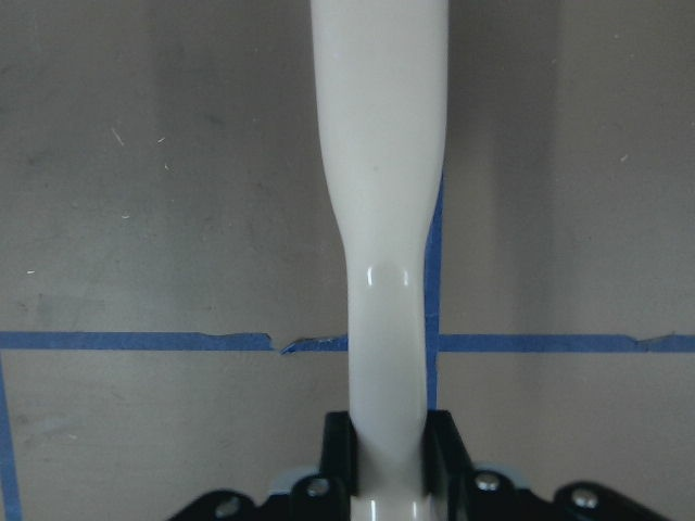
Input: Hey, which is nearer the camera, the spot at pixel (478, 493) or the spot at pixel (225, 160)?
Output: The spot at pixel (478, 493) is nearer.
Input: Q: distance between the spot at pixel (256, 192) and the spot at pixel (25, 354)?
Output: Best guess: 0.156 meters.
Input: I'd like to know the distance between the spot at pixel (340, 287) and the spot at pixel (267, 340).
Output: Somewhere around 0.048 meters.
Input: From the viewpoint of this shot, is the spot at pixel (25, 354) under 0.2 meters away? Reply YES or NO.
Output: NO
